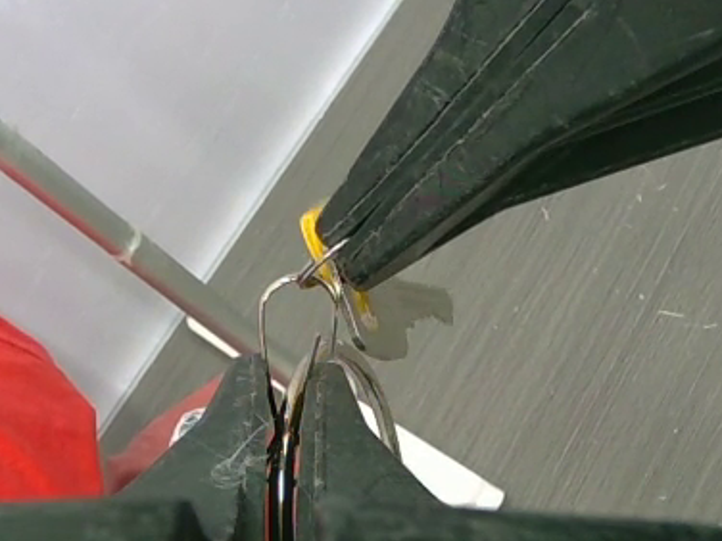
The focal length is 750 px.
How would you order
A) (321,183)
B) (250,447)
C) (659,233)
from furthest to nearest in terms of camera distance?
(321,183) → (659,233) → (250,447)

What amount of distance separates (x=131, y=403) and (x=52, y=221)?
20.4 cm

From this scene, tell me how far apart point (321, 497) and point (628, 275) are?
53.4 centimetres

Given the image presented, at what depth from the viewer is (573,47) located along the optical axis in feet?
0.293

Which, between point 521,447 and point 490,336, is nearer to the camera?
point 521,447

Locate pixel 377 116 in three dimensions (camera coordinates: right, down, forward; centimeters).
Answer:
(1.6, -16.1, 79.8)

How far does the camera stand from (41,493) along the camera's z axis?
46.1cm

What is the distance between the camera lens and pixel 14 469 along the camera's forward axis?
45.3 centimetres

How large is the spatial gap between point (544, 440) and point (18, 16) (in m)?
0.537

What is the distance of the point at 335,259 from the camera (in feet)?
0.398

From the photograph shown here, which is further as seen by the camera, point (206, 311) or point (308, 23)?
point (308, 23)

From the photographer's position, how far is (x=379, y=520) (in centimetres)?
3.5

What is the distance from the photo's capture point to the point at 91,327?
29.10 inches

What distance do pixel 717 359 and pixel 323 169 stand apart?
42.8 centimetres

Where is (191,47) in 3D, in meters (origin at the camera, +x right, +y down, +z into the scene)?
(-0.168, -0.220, 0.734)

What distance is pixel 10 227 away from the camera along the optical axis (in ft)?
2.144

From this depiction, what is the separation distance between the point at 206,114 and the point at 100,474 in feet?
1.302

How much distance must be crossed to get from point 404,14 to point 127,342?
0.478 metres

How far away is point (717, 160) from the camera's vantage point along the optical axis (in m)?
0.588

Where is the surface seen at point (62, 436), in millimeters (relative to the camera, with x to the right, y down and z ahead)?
(-208, 116, 505)

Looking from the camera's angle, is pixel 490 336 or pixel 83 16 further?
pixel 83 16

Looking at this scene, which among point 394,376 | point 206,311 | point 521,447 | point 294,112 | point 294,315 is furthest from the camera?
point 294,112

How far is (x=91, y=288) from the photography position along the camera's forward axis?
728 millimetres
